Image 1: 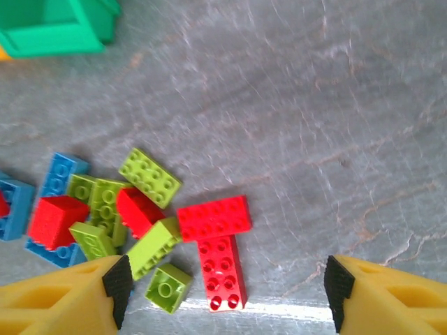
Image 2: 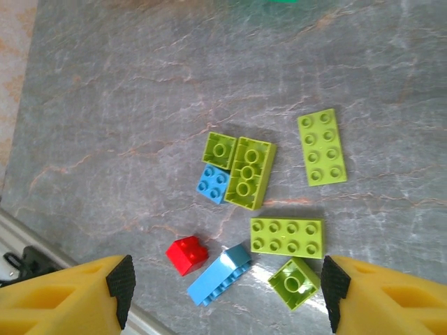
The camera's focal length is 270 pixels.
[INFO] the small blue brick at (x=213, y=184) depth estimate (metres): 0.277
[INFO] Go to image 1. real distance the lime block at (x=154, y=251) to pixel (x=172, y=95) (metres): 0.155
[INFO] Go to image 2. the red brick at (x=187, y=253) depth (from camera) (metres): 0.279
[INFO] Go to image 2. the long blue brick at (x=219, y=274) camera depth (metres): 0.254
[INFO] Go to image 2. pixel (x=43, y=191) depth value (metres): 0.466
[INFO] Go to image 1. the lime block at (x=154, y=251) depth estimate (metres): 0.244
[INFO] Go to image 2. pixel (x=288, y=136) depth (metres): 0.262
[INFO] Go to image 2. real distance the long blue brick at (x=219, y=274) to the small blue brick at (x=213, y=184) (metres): 0.086
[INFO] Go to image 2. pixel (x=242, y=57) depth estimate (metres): 0.291
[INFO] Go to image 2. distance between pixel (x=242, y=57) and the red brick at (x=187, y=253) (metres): 0.214
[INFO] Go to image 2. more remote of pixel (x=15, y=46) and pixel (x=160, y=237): pixel (x=15, y=46)
